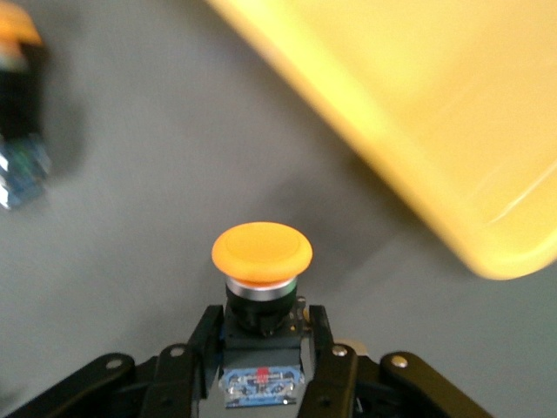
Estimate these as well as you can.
Q: How wide do my fingers need to spread to hold the yellow button at <258, 252>?
(a) 1.8 cm (b) 7.6 cm (c) 3.7 cm
A: c
Q: What is the distance between the camera and the yellow tray at <438, 89>?
(a) 18.5 cm (b) 32.1 cm
A: a
Q: What depth does the camera see the yellow button at <258, 252> at?
(a) 6.1 cm (b) 12.1 cm (c) 3.1 cm
A: b
